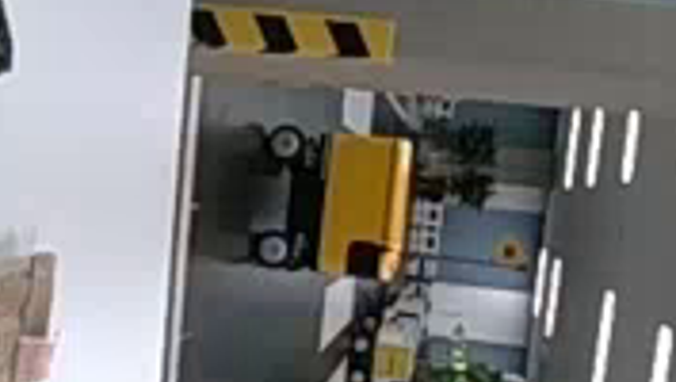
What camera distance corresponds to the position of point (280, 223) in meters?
4.95

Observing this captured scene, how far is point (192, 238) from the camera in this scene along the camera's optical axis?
10.926 ft

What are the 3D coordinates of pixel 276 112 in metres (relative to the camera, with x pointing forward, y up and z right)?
(4.626, 0.421, -0.336)

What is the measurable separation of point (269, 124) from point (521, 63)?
8.147 feet

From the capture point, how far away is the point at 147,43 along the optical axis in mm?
561

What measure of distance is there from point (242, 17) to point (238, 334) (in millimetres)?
2372

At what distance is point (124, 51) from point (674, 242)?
264.20 inches

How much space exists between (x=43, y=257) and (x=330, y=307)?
277.22 inches

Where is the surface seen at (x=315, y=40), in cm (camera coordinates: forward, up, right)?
(219.0, 38.4, -5.9)

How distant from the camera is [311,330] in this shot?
6597 millimetres

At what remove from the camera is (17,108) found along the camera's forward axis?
16.30 inches

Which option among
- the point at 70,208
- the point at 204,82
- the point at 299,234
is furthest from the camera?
the point at 299,234

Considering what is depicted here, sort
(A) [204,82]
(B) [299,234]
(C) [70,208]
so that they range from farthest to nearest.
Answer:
(B) [299,234], (A) [204,82], (C) [70,208]

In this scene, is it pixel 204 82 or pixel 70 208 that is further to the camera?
pixel 204 82

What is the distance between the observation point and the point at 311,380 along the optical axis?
6.86 meters

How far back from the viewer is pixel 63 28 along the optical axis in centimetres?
45.3

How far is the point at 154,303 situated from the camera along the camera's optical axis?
0.61 metres

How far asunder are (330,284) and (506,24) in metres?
5.36

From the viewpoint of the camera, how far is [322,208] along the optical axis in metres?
4.33

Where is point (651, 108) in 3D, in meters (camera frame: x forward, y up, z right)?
(2.611, 0.252, 0.974)

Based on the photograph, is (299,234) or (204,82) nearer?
(204,82)

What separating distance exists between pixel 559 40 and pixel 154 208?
5.455 ft
